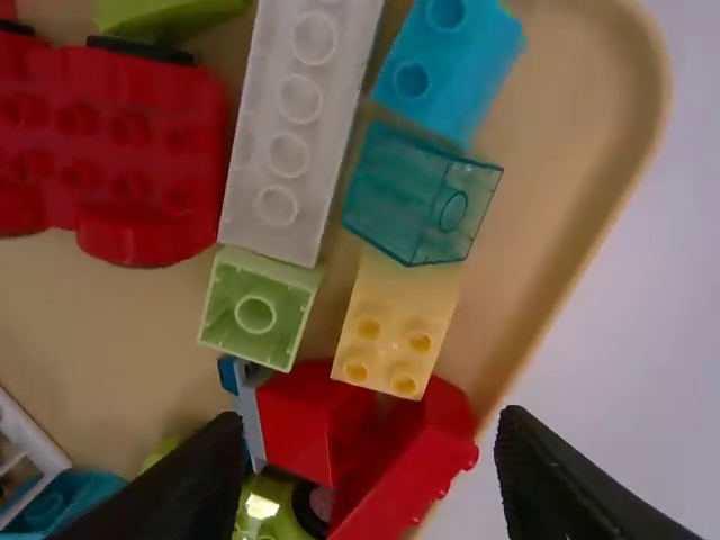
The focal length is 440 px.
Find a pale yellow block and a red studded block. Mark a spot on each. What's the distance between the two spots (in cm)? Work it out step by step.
Pale yellow block: pixel (398, 326), depth ~ 14.1 cm
Red studded block: pixel (135, 146), depth ~ 12.4 cm
Difference across the image ~ 9.3 cm
Depth difference = 14.1 - 12.4 = 1.7 cm
Straight-line distance = sqrt(difference across the image**2 + depth difference**2) = sqrt(9.3**2 + 1.7**2) = 9.5 cm
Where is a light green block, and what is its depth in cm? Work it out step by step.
Position in the image: (258, 309)
Edges: (238, 357), (271, 258)
Size in the image = sqrt((271 - 238)**2 + (357 - 258)**2) = 104 px
Real size ~ 3.4 cm
Depth = focal length * real size / size in the image = 440 * 3.4 / 104 = 14.4 cm
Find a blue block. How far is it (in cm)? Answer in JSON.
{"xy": [444, 68], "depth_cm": 10.4}
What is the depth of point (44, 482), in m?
0.184
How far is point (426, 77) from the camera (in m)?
0.105
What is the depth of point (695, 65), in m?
0.126
